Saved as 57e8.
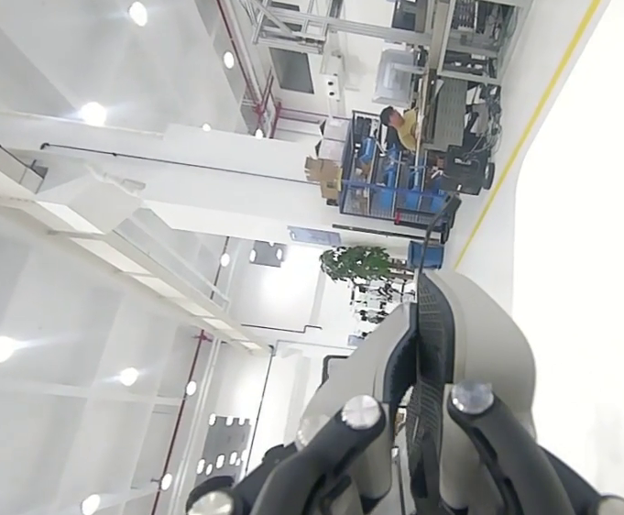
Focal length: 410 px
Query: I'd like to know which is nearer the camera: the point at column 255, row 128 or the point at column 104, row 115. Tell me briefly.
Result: The point at column 104, row 115, by the look of it.
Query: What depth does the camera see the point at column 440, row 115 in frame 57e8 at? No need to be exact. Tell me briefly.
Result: Somewhere near 3.9 metres.
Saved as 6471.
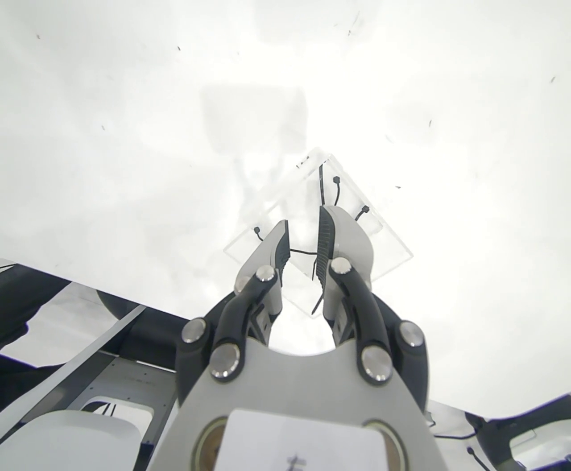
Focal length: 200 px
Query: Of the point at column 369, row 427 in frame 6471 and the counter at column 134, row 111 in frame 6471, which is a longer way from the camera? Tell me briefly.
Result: The counter at column 134, row 111 in frame 6471, I'd say.
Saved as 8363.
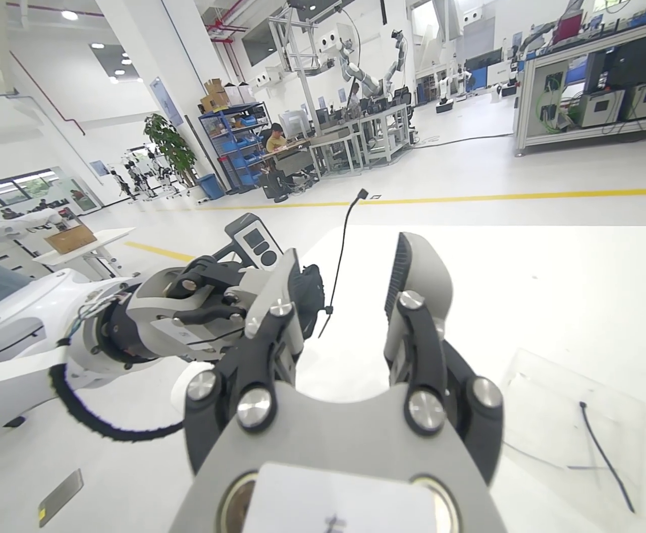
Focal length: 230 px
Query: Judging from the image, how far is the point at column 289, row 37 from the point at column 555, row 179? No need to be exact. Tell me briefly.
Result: The distance is about 4.1 metres.
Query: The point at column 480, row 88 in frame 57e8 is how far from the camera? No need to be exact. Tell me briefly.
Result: The depth is 3.8 metres.
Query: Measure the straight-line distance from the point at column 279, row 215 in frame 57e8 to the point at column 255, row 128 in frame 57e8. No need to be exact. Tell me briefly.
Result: Roughly 2.5 metres in a straight line.
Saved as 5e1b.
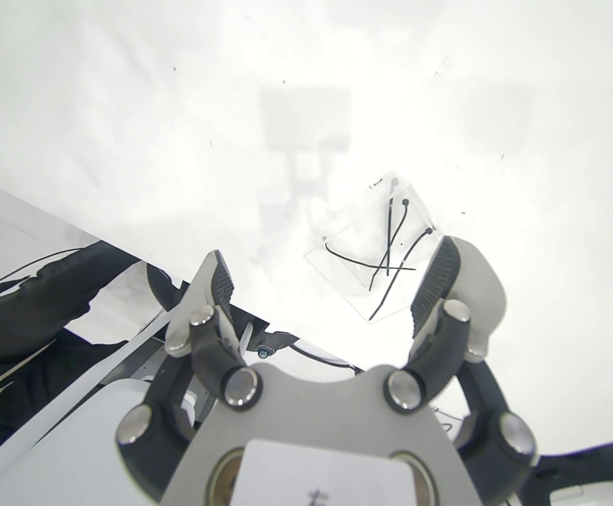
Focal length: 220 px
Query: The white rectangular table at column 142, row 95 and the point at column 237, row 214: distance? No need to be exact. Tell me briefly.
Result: ~0.1 metres
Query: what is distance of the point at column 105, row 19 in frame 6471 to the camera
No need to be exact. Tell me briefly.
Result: 0.1 metres from the camera.
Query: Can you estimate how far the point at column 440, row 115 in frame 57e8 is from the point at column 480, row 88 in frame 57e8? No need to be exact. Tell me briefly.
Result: Estimated: 0.5 metres.
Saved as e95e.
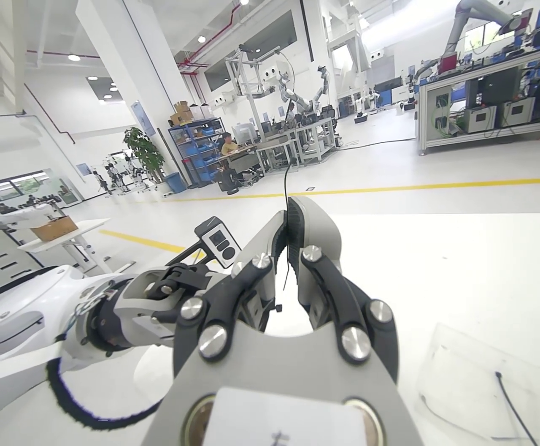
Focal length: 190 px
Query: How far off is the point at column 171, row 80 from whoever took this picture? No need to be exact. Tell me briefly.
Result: It's about 4.3 metres away.
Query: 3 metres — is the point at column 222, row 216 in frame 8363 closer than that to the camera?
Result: no
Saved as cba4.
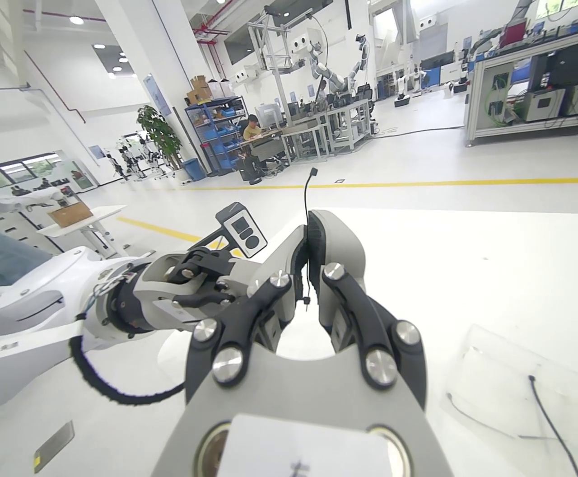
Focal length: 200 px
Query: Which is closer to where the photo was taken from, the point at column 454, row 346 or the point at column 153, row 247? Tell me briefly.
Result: That's the point at column 454, row 346.
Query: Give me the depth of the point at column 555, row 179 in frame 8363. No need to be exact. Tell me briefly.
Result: About 2.0 metres from the camera.
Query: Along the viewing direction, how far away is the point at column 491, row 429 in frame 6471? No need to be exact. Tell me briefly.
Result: Close to 1.4 metres.
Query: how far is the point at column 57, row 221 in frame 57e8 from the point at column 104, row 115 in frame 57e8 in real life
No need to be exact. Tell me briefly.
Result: Estimated: 1.3 metres.
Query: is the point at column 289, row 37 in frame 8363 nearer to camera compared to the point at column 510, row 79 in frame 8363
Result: yes
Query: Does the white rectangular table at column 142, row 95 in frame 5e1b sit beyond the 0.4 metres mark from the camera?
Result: no
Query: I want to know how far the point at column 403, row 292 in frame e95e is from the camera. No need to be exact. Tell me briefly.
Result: Somewhere near 0.3 metres.
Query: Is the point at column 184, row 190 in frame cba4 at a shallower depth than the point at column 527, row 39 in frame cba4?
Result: no
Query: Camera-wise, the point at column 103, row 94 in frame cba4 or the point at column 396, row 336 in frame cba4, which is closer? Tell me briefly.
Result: The point at column 396, row 336 in frame cba4 is the nearer one.
